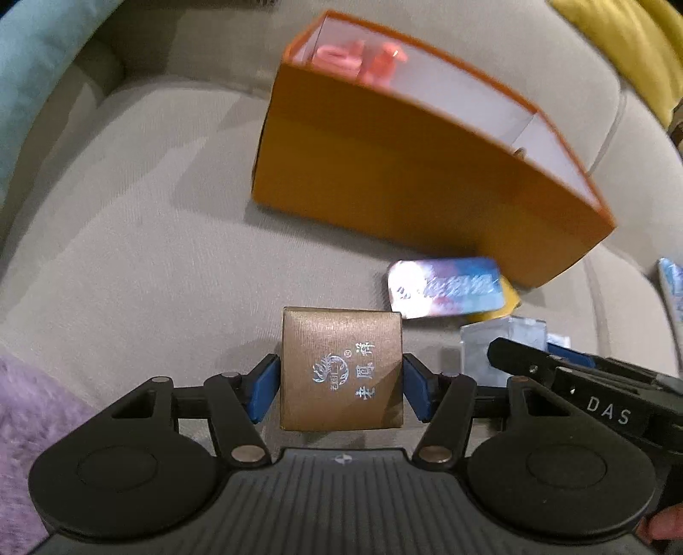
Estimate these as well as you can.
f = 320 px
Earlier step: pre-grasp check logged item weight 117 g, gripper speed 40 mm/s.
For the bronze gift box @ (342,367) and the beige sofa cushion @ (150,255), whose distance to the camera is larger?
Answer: beige sofa cushion
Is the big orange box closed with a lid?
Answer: No, its top is open.
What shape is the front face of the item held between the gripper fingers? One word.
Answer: Square
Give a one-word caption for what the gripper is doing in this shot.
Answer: Grasping
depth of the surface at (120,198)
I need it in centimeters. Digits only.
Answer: 21.0
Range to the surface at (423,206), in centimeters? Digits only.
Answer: 21.6
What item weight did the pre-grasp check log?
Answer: 117 g
